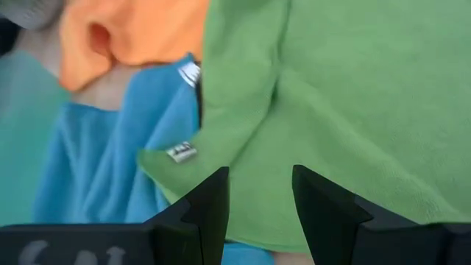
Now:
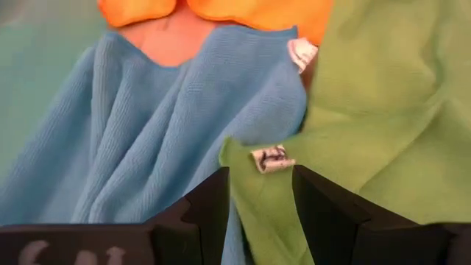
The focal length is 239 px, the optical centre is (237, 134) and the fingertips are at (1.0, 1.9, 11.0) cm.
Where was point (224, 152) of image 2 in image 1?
[141, 160]
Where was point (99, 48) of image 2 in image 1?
[62, 117]
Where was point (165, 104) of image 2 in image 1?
[112, 139]
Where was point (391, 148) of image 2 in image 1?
[252, 121]
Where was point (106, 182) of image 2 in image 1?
[86, 198]
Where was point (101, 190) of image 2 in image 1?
[84, 204]
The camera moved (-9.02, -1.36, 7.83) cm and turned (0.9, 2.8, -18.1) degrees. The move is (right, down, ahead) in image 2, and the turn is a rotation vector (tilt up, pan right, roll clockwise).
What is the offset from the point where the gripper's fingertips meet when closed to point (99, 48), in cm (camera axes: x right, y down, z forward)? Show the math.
In image 1: (62, 117)
Lens distortion: small
Without the rotation = (62, 117) rotated by (-0.9, -2.8, 18.1) degrees = (58, 63)
Parallax in x = 58 − 99 = -41 px
Pixels from centre = 58 − 237 = -179 px
Depth = (focal length × move right − pixels from centre × move ahead) ÷ parallax = (239 × (-9.02) − (-179) × 7.83) ÷ (-41) = (-2155.78 − (-1401.57)) ÷ (-41) = -754.21 ÷ (-41) = 18.4 cm
Right of the camera = (x − centre x) × depth ÷ focal length = (99 − 237) × 18.4 ÷ 239 = -10.6 cm
Down from the camera = (y − centre y) × depth ÷ focal length = (48 − 134) × 18.4 ÷ 239 = -6.6 cm
Offset = (right, down, depth) − fingertips = (-10.6, -6.6, 18.4) − (1.0, 1.9, 11.0) = (-11.6, -8.5, 7.4) cm
Is that point where the fingertips would close? no
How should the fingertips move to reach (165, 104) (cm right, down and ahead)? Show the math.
In image 1: (112, 139)
Lens distortion: small
Without the rotation = (112, 139) rotated by (-0.9, -2.8, 18.1) degrees = (101, 101)
Parallax in x = 101 − 165 = -64 px
Pixels from centre = 101 − 237 = -136 px
Depth = (focal length × move right − pixels from centre × move ahead) ÷ parallax = (239 × (-9.02) − (-136) × 7.83) ÷ (-64) = (-2155.78 − (-1064.88)) ÷ (-64) = -1090.9 ÷ (-64) = 17.0 cm
Right of the camera = (x − centre x) × depth ÷ focal length = (165 − 237) × 17.0 ÷ 239 = -5.1 cm
Down from the camera = (y − centre y) × depth ÷ focal length = (104 − 134) × 17.0 ÷ 239 = -2.1 cm
Offset = (right, down, depth) − fingertips = (-5.1, -2.1, 17.0) − (1.0, 1.9, 11.0) = (-6.1, -4.0, 6.0) cm
Is that point where the fingertips would close? no
